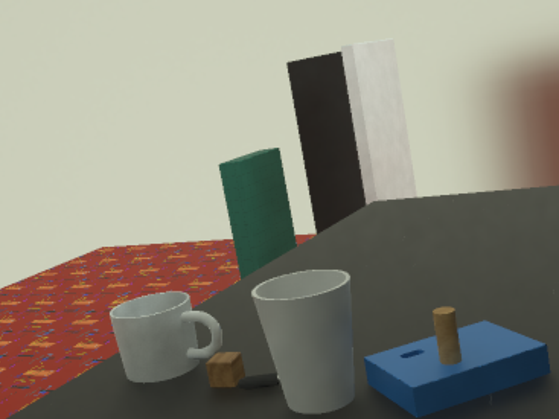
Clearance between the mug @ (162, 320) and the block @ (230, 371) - 1.0 cm
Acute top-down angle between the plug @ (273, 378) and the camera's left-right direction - 3°
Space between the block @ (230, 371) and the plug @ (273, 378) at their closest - 0.6 cm
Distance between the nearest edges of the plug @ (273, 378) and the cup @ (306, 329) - 1.8 cm
